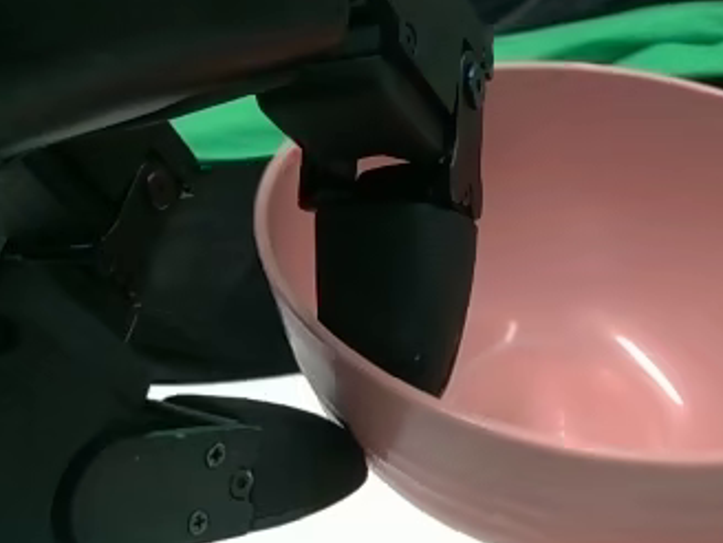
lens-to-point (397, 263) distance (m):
0.14
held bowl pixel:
(640, 336)
